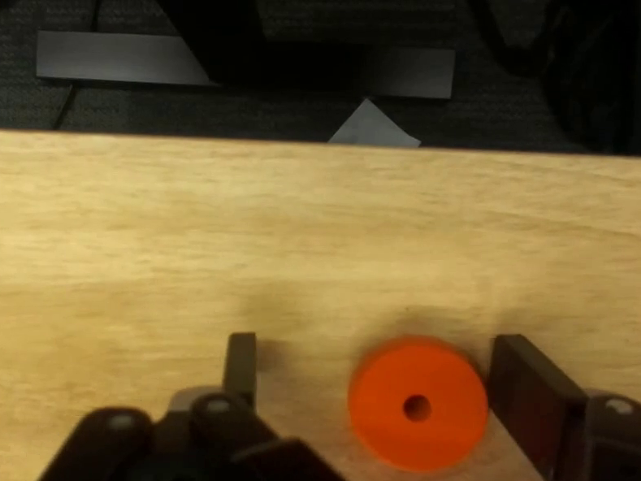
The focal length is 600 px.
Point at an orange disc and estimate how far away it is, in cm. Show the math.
Location: (417, 399)
Endpoints: (360, 364), (475, 444)
Apparent size = √((475 - 360)² + (444 - 364)²) = 140 px
Real size ≈ 3.7 cm
Distance = focal length · real size / apparent size = 600 · 3.7 / 140 = 15.9 cm
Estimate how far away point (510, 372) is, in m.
0.15
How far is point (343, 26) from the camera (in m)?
0.87
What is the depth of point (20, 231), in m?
0.17
